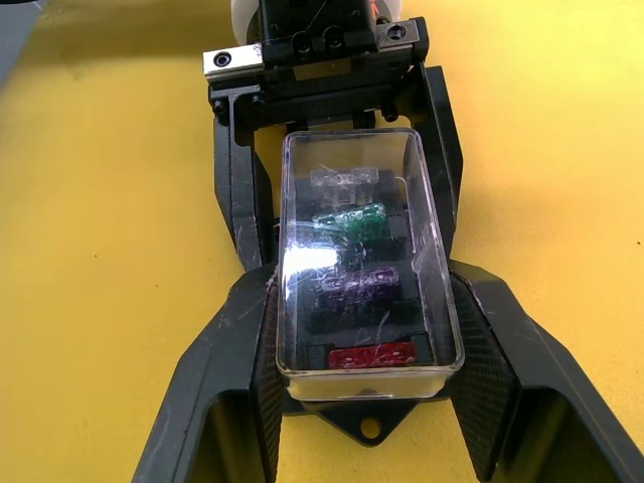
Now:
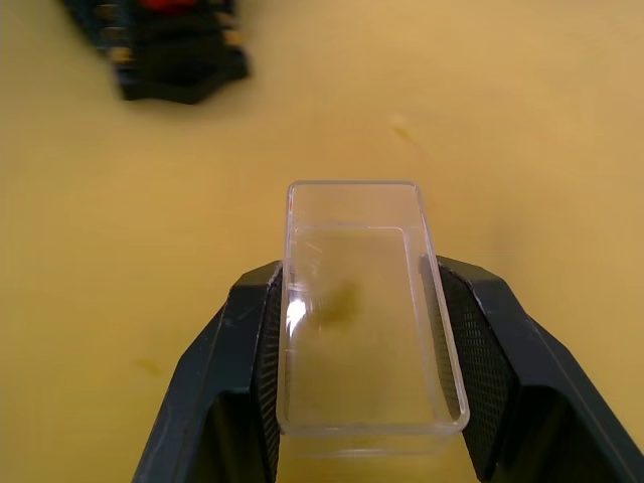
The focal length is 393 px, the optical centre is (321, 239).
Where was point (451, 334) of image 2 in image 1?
moved
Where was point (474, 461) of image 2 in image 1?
on the gripper
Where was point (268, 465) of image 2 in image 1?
on the gripper
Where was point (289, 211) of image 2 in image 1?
moved
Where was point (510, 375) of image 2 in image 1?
on the gripper
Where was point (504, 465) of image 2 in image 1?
on the gripper
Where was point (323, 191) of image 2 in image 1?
moved
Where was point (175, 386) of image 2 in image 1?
on the gripper
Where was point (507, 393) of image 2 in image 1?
on the gripper
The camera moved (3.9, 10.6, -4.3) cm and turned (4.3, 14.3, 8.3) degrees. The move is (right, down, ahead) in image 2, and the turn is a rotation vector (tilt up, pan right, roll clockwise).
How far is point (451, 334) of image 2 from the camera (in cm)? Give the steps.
In image 1: it moved, so can't triangulate
Depth ≈ 7.5 cm
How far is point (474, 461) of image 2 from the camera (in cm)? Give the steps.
In image 1: it moves with the camera, so can't triangulate
Depth ≈ 7.0 cm
